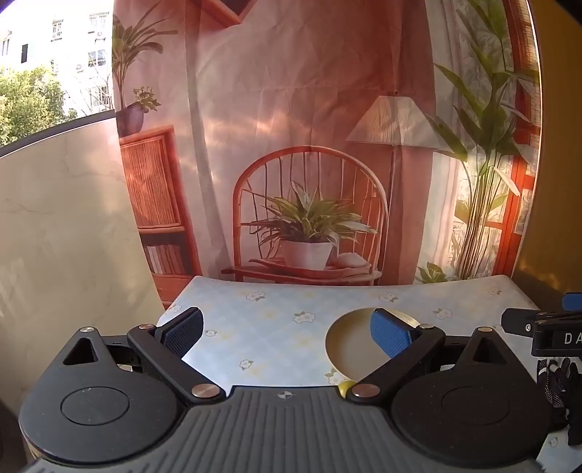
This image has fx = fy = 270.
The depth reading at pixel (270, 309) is 58.2 centimetres.
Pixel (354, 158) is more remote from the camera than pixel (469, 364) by 54.4 centimetres.
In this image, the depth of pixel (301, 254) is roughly 74.0 centimetres.
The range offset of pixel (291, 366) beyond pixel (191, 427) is 39.1 centimetres.
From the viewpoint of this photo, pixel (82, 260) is 79.6 centimetres away.
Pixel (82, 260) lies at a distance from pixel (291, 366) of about 85.0 centimetres.
